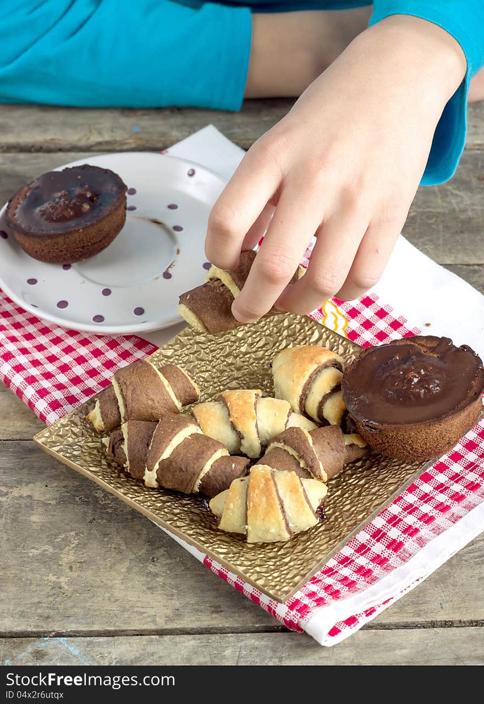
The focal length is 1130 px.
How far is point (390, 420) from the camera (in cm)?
52.3
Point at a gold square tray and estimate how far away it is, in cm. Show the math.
Pixel: (191, 511)
Edges: (87, 401), (374, 514)
Span in pixels = sqrt((374 - 87)^2 + (514 - 401)^2) = 308 px
True span: about 14.7 cm
Distance = focal length * true span / span in pixels = 1130 * 14.7 / 308 = 53.9 cm
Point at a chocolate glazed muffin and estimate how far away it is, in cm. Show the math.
Pixel: (68, 213)
Edges: (13, 233), (125, 193)
Span in pixels = sqrt((125 - 13)^2 + (233 - 193)^2) = 119 px
True span: about 7.0 cm
Distance = focal length * true span / span in pixels = 1130 * 7.0 / 119 = 66.5 cm
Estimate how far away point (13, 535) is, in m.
0.56
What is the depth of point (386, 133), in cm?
54.4
